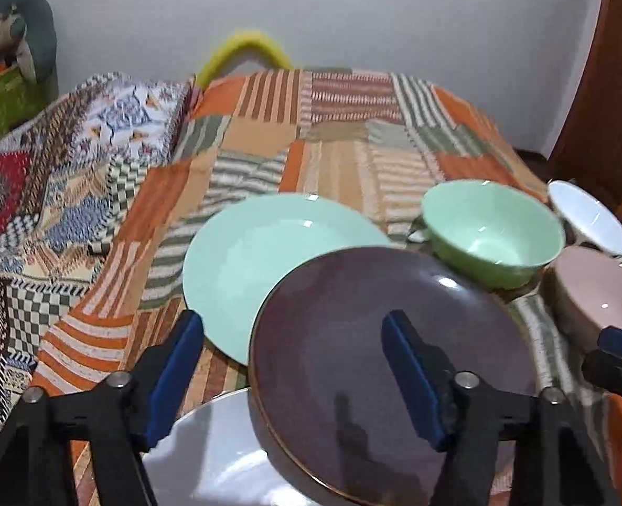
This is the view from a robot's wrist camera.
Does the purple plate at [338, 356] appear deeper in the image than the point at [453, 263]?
no

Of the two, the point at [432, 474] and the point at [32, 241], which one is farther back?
Checking the point at [432, 474] against the point at [32, 241], the farther from the camera turns out to be the point at [32, 241].

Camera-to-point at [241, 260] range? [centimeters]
From where the picture was taken, the point at [241, 260] is about 27.2 centimetres away.

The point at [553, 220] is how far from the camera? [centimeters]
The point at [553, 220] sits 24.6 centimetres from the camera.

